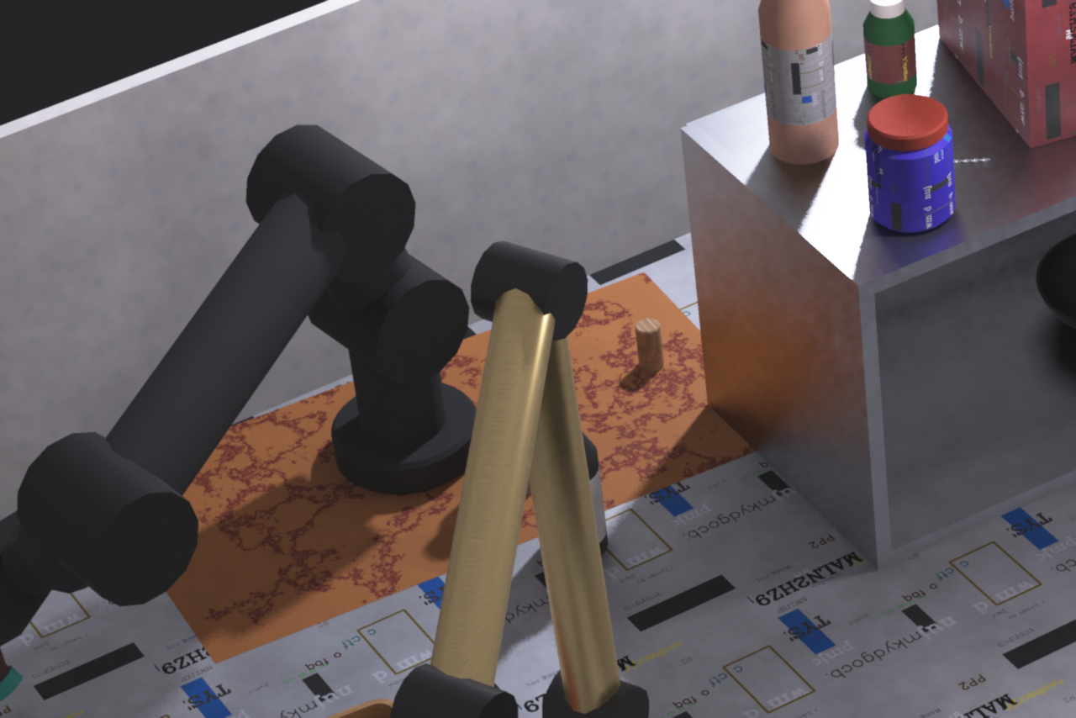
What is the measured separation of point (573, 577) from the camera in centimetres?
311.5

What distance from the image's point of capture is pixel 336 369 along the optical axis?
4.208m

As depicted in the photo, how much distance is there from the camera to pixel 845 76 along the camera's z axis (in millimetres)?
3551

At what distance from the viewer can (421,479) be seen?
3618 millimetres

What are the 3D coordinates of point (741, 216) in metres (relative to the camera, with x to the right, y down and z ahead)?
(0.174, -0.122, 3.462)

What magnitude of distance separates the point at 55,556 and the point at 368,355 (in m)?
0.423

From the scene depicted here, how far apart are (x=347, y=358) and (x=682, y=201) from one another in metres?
0.411

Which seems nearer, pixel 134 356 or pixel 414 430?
pixel 414 430

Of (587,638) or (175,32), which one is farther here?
(175,32)

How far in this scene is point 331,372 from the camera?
420.6 cm

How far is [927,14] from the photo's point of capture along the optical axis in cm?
438.4

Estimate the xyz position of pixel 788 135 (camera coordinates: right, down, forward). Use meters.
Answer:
(0.212, -0.189, 3.435)

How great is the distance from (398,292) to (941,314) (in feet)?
1.776

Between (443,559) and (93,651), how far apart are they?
31.5cm

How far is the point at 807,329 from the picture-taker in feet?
11.234

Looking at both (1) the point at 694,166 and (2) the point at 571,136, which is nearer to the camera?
(1) the point at 694,166

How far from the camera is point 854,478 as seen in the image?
345.1cm
